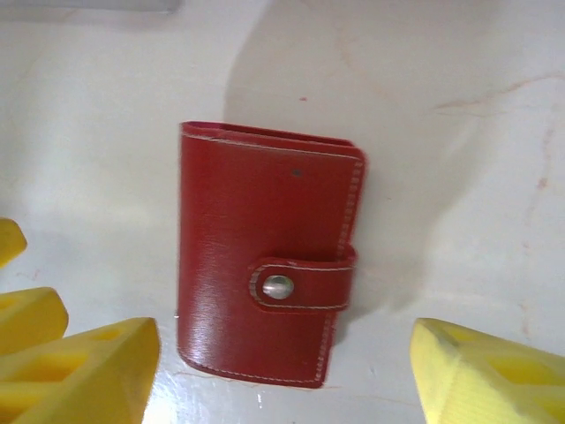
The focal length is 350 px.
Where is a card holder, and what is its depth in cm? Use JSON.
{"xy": [265, 256], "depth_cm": 12.9}
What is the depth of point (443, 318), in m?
0.141
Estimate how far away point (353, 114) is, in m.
0.132
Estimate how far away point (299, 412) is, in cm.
17.7
